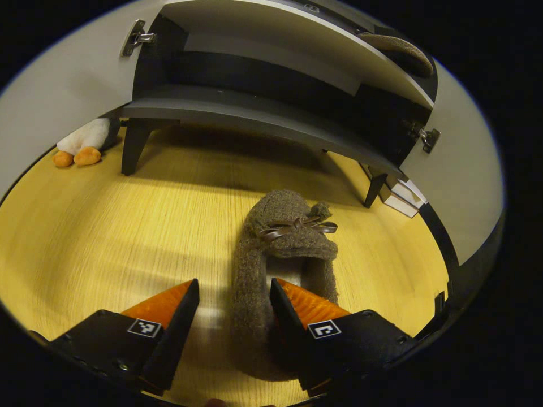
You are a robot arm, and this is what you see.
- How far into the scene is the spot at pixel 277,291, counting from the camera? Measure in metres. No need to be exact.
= 0.12
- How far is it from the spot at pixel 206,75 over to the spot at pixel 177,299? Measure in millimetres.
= 481
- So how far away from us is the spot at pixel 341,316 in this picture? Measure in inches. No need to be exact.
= 3
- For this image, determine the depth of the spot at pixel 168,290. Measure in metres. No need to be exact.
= 0.10
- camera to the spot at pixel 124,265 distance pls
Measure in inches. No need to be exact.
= 5
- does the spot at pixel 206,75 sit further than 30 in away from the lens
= no
